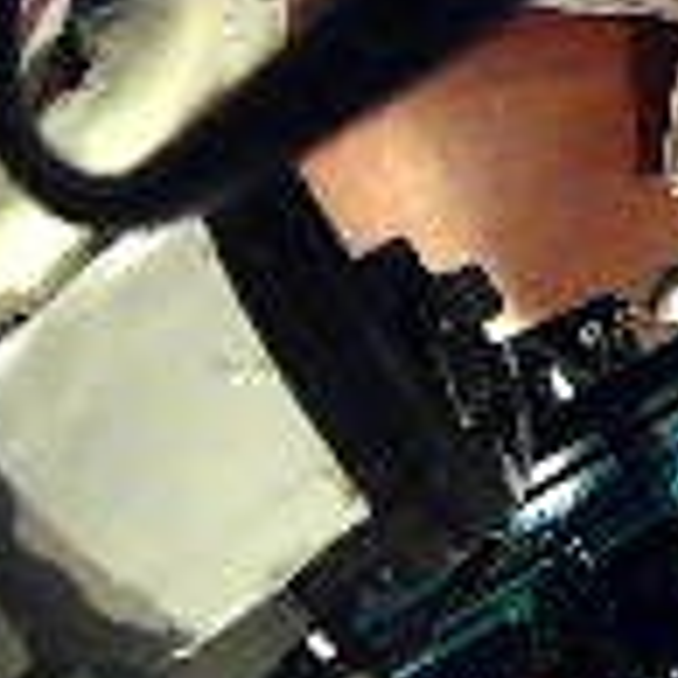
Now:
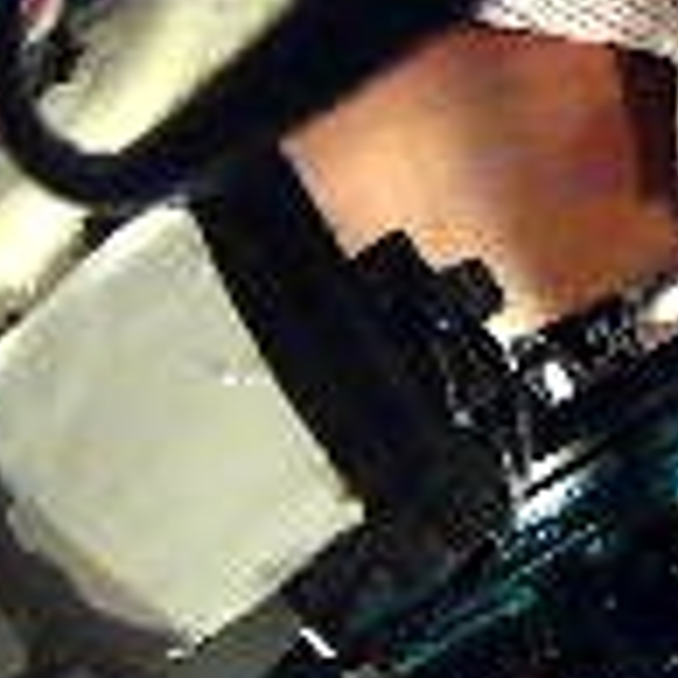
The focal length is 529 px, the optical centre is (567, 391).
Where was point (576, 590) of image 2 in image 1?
[578, 594]
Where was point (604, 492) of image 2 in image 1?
[605, 496]
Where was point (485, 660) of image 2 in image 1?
[487, 662]
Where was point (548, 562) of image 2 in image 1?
[550, 566]
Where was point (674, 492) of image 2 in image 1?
[675, 498]
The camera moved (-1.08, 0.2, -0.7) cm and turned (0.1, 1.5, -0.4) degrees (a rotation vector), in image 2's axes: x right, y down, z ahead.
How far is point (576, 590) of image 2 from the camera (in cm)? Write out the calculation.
Same point in image 1: (578, 594)
Lens distortion: too large to triangulate
Depth: about 44.2 cm
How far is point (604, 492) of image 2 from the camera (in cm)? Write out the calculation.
Same point in image 1: (605, 496)
Lens distortion: small
Corrected for the turn = (605, 496) rotated by (-0.1, -1.5, 0.4) degrees = (590, 497)
Shift in x = 590 - 604 = -14 px
Pixels from centre = 590 - 567 = 23 px
Depth = (focal length * move right - pixels from centre * move ahead) / shift = (529 * (-1.08) - 23 * (-0.7)) / (-14) = (-571.32 - (-16.1)) / (-14) = -555.22 / (-14) = 39.7 cm
